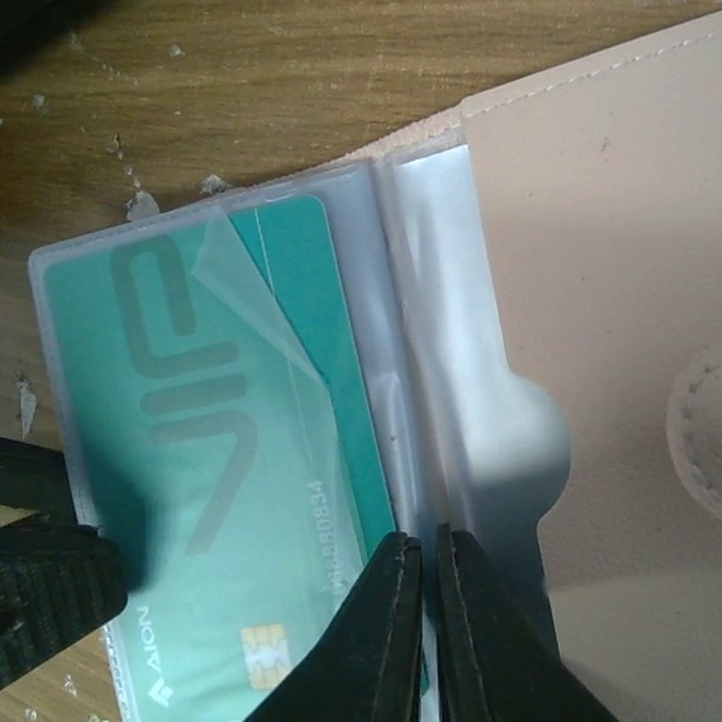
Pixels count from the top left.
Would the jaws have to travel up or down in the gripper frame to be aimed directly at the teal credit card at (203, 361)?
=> up
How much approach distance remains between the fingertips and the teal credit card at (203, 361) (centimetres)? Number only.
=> 2
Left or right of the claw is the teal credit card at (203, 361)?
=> left
